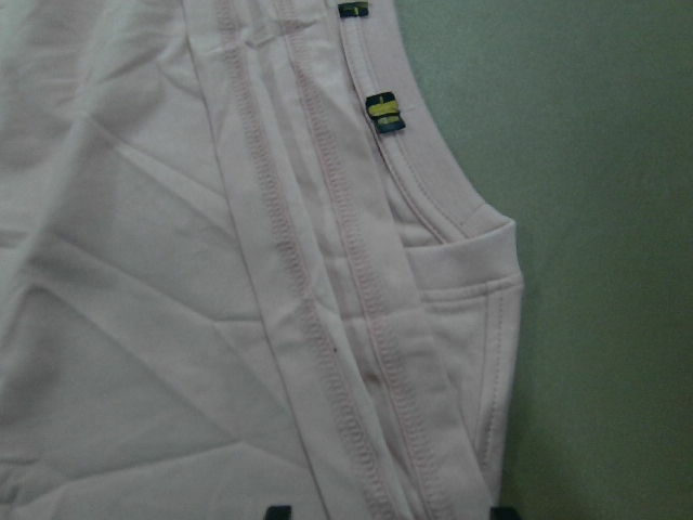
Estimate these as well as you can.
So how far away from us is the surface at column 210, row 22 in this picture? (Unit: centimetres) That's 20.9cm.
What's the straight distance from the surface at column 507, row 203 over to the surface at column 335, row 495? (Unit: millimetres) It comes to 119mm.
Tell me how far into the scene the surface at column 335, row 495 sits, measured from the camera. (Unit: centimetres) 16.2cm or so.
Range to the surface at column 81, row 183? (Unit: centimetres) Its depth is about 19.1cm.
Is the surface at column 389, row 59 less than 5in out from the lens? No
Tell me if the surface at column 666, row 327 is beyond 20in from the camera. No
